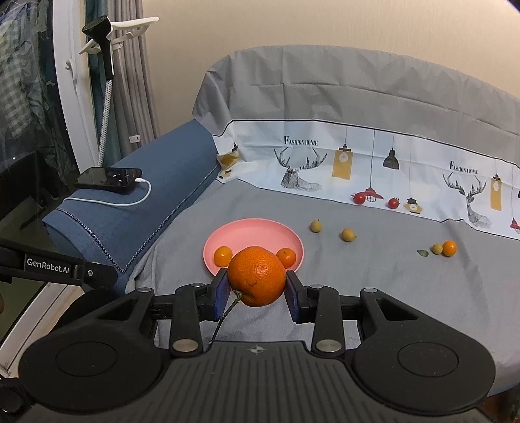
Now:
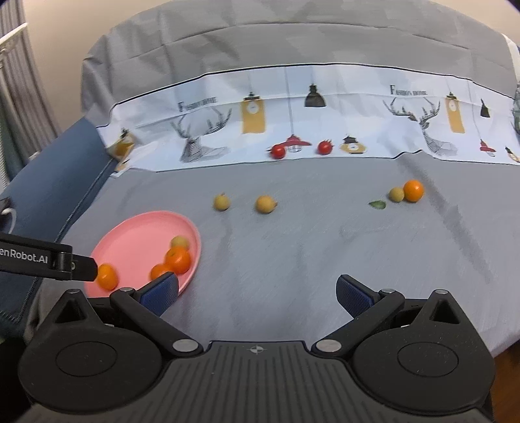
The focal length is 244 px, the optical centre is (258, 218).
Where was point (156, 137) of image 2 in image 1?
[257, 158]
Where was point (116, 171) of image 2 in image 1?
[221, 176]
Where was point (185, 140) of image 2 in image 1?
[286, 169]
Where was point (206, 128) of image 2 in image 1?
[304, 163]
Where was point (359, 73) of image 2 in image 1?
[429, 147]
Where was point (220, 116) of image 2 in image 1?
[317, 157]
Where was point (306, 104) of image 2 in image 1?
[384, 164]
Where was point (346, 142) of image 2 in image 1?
[409, 202]
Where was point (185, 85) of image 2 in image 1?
[294, 123]
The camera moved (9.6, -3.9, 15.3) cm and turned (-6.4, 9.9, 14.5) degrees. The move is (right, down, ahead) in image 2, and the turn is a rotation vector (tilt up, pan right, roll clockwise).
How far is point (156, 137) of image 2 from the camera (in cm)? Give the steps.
Match in image 1: (257, 158)
Lens distortion: too large to triangulate
Estimated depth ≈ 64.5 cm
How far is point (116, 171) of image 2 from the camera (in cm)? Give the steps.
Match in image 1: (221, 176)
Lens distortion: too large to triangulate
Estimated depth ≈ 57.7 cm
